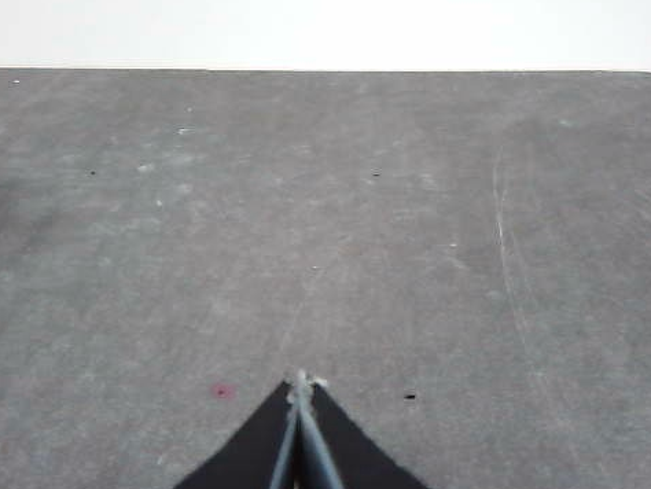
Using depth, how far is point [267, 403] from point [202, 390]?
About 18.9 centimetres.

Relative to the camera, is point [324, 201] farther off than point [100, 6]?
Nope.

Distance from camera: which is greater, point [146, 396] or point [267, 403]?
Point [146, 396].

